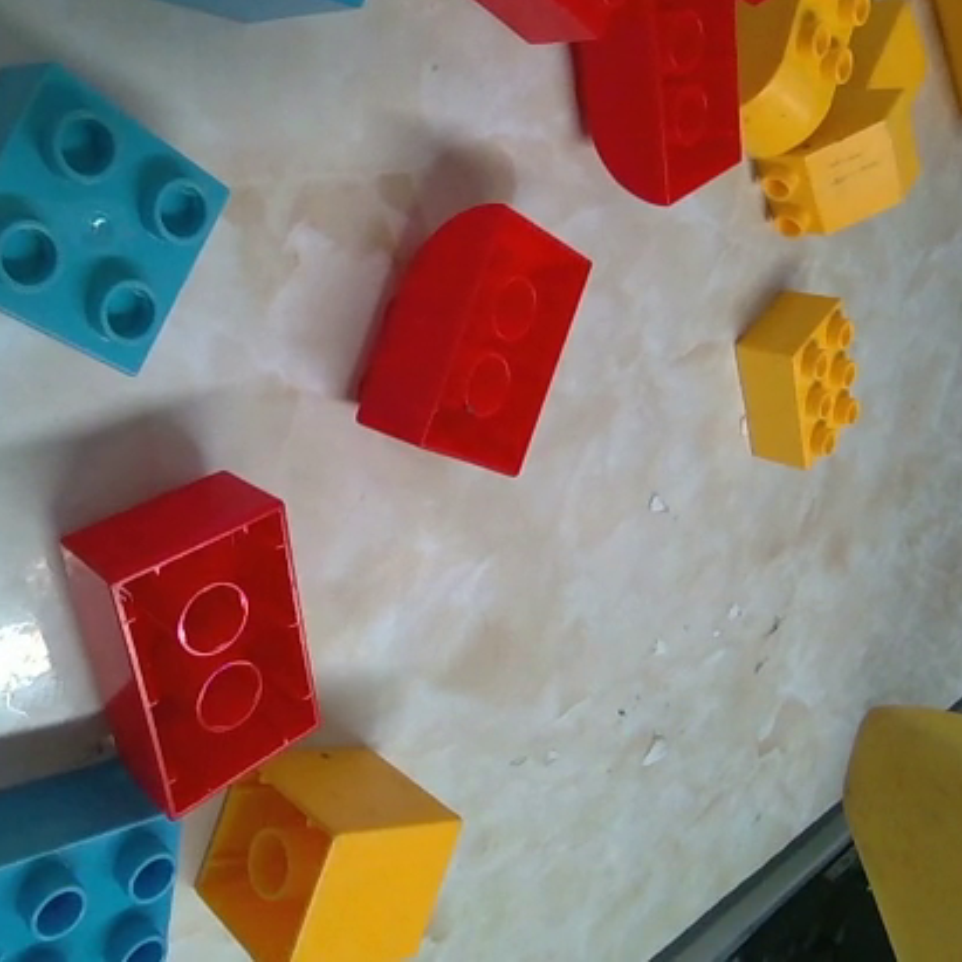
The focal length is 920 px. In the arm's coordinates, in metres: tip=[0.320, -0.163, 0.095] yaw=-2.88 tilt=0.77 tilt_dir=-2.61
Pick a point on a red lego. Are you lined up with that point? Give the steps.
Red lego: at (179, 581)
Going straight down, the gripper lands at: (100, 549)
Error right in the image ≈ 0.012 m
Error up in the image ≈ -0.007 m
Image right, in the arm's axes = (cos(yaw), sin(yaw)) = (cos(-2.88), sin(-2.88)) = (-0.966, -0.259)
Image up, in the arm's axes = (-sin(yaw), cos(yaw)) = (0.259, -0.966)
Move = error right * image right + error up * image up = 0.012 * (-0.966, -0.259) + (-0.007) * (0.259, -0.966) = (-0.013, 0.004) m
Target = tip + move = (0.320, -0.163) + (-0.013, 0.004) = (0.307, -0.159) m
Length of the move = sqrt((-0.013)^2 + 0.004^2) = 0.014 m
Lined up (within 0.02 m)? 0.014 < 0.02, so yes
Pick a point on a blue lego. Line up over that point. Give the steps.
Blue lego: at (64, 218)
Going straight down, the gripper lands at: (100, 549)
Error right in the image ≈ -0.002 m
Error up in the image ≈ 0.050 m
Image right, in the arm's axes = (cos(yaw), sin(yaw)) = (cos(-2.88), sin(-2.88)) = (-0.966, -0.259)
Image up, in the arm's axes = (-sin(yaw), cos(yaw)) = (0.259, -0.966)
Move = error right * image right + error up * image up = -0.002 * (-0.966, -0.259) + 0.050 * (0.259, -0.966) = (0.015, -0.048) m
Target = tip + move = (0.320, -0.163) + (0.015, -0.048) = (0.335, -0.211) m
Length of the move = sqrt(0.015^2 + (-0.048)^2) = 0.050 m
Already lined up (within 0.02 m)? 0.050 >= 0.02, so no
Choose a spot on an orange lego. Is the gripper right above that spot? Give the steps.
Orange lego: at (331, 850)
Going straight down, the gripper lands at: (100, 549)
Error right in the image ≈ 0.033 m
Error up in the image ≈ -0.066 m
Image right, in the arm's axes = (cos(yaw), sin(yaw)) = (cos(-2.88), sin(-2.88)) = (-0.966, -0.259)
Image up, in the arm's axes = (-sin(yaw), cos(yaw)) = (0.259, -0.966)
Move = error right * image right + error up * image up = 0.033 * (-0.966, -0.259) + (-0.066) * (0.259, -0.966) = (-0.049, 0.055) m
Target = tip + move = (0.320, -0.163) + (-0.049, 0.055) = (0.271, -0.108) m
Length of the move = sqrt((-0.049)^2 + 0.055^2) = 0.074 m
Lined up (within 0.02 m)? 0.074 >= 0.02, so no
